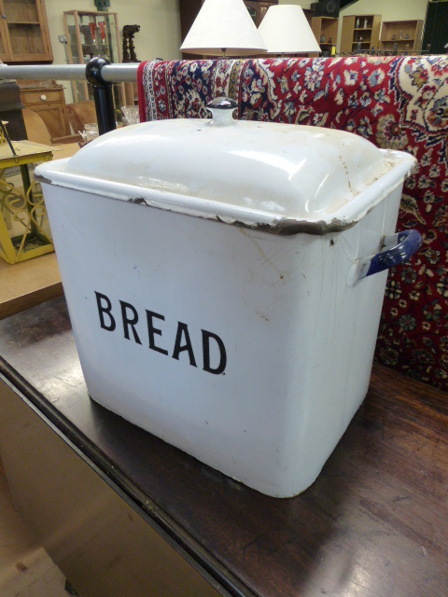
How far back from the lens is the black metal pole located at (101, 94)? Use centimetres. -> 116.7 centimetres.
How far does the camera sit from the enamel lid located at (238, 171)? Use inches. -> 25.1 inches.
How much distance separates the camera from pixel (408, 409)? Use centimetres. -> 91.5 centimetres.
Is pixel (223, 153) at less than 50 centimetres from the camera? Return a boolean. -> False
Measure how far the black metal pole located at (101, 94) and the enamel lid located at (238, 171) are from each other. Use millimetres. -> 639 millimetres.
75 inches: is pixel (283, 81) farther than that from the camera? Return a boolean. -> False
